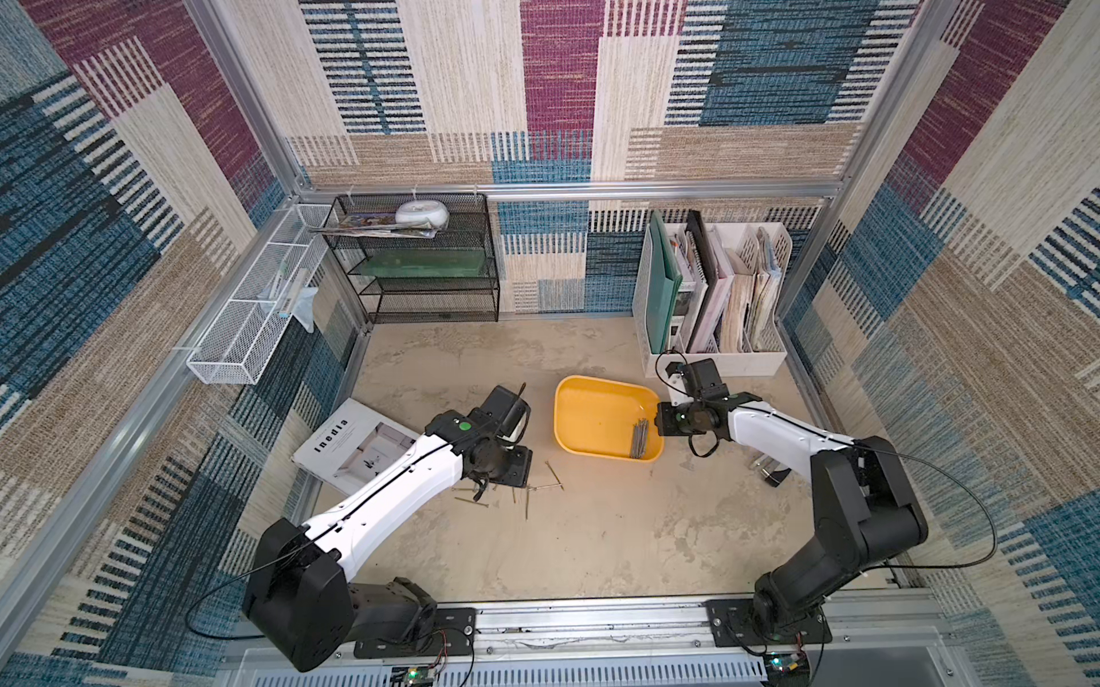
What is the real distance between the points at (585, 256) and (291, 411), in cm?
77.1
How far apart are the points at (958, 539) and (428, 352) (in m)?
1.142
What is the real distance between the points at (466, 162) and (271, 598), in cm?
82.1
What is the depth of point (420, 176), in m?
0.939
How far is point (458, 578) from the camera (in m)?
0.810
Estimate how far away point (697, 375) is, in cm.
76.2
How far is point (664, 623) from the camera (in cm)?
76.7
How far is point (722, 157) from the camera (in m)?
0.925
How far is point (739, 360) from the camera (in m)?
1.039
